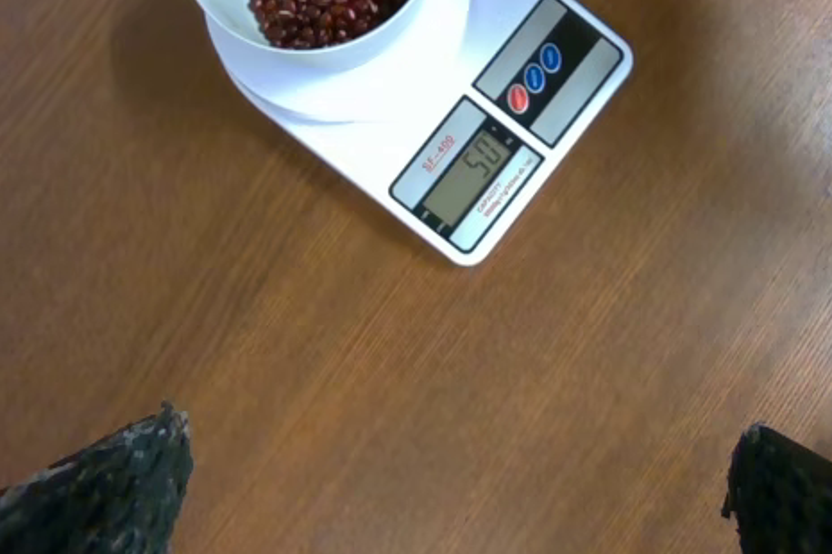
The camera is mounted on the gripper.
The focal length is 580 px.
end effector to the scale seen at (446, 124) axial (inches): 9
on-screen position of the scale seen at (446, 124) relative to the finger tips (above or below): above
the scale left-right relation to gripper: left
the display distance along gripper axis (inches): 9
